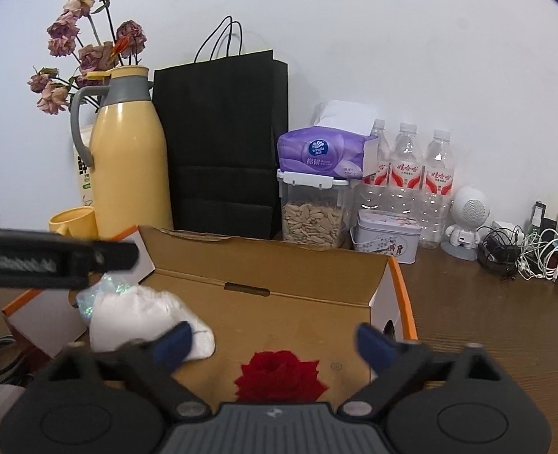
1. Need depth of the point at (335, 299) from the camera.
About 31.6 cm
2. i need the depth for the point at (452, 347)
About 23.9 cm
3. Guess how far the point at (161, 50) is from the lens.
About 53.3 cm
